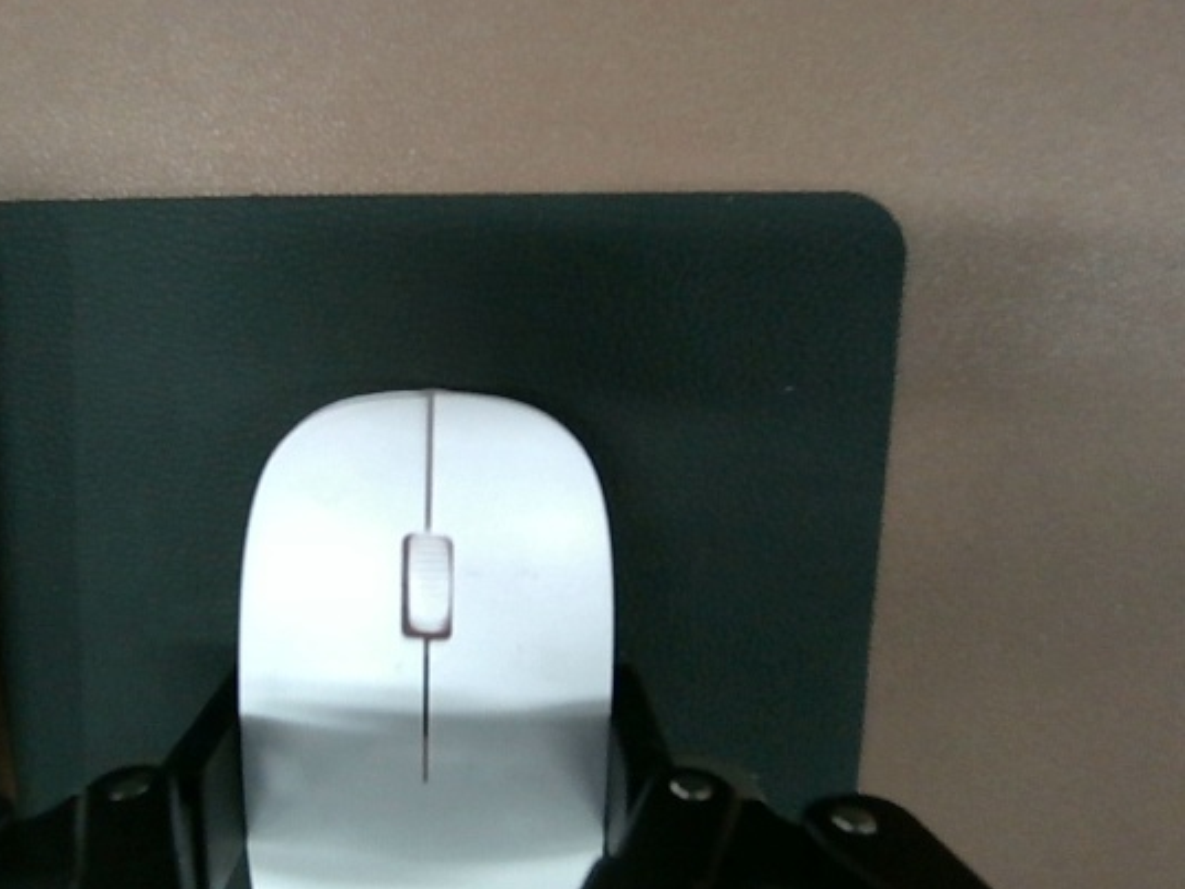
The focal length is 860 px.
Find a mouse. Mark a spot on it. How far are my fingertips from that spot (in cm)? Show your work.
Where the fingertips would meet: pixel (432, 736), depth ≈ 16.4 cm
Mouse: pixel (426, 618), depth ≈ 13.4 cm
Ahead = object depth − fingertip depth = 13.4 − 16.4 = -3.0 cm
Right of the fingertips ≈ 0.1 cm
Down from the fingertips ≈ -3.0 cm
Straight-line distance = √(ahead² + right² + down²) = √((-3.0)² + 0.1² + (-3.0)²) = 4.2 cm
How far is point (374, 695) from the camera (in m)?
0.13
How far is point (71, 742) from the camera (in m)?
0.16
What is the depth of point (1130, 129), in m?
0.14
